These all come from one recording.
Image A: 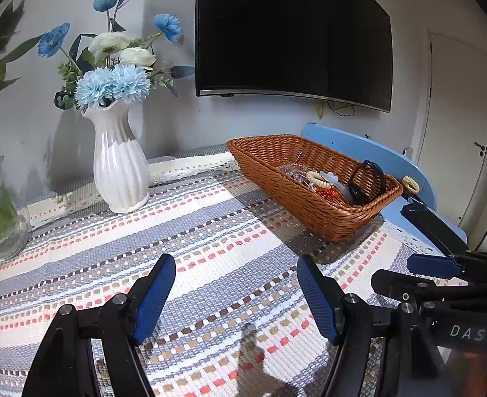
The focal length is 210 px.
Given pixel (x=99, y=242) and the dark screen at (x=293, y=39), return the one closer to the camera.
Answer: Pixel (x=99, y=242), by the look of it.
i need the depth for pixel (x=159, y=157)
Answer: 439 millimetres or so.
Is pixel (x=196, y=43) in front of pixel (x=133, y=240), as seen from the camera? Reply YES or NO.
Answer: NO
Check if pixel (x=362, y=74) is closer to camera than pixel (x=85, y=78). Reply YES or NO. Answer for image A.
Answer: NO
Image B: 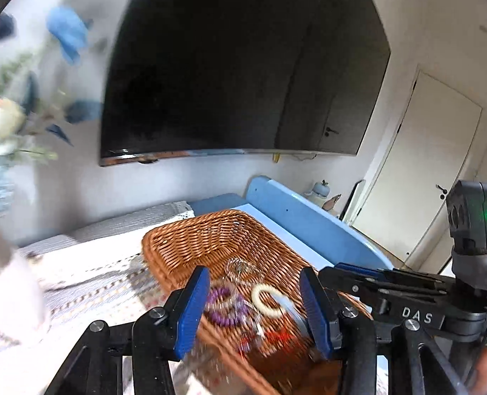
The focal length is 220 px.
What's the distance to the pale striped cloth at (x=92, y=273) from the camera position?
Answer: It's about 231 millimetres away.
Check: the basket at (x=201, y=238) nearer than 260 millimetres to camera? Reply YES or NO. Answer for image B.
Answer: NO
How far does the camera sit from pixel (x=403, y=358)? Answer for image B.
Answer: The camera is 40 millimetres from pixel (x=403, y=358).
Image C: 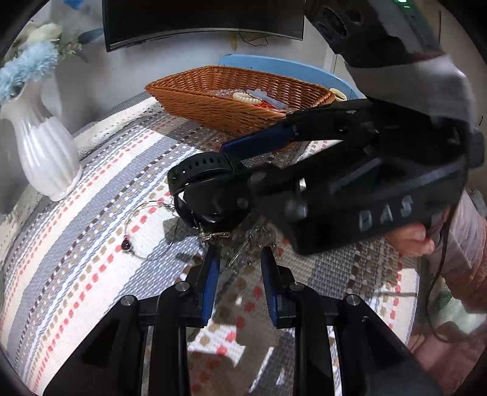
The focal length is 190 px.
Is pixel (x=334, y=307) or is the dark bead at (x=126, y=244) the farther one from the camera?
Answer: The dark bead at (x=126, y=244) is further away.
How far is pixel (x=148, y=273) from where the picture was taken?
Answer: 129 millimetres, roughly.
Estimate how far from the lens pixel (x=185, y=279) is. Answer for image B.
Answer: It's 276 millimetres away.
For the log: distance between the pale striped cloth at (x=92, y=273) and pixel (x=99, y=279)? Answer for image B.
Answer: 14 millimetres or so.
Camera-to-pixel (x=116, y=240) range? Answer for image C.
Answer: About 144 millimetres from the camera.
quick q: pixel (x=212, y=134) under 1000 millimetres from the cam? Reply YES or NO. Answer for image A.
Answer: YES
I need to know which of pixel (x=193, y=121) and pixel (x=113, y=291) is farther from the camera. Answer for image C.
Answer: The farther one is pixel (x=193, y=121).
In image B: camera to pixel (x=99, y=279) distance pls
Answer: About 237 millimetres.
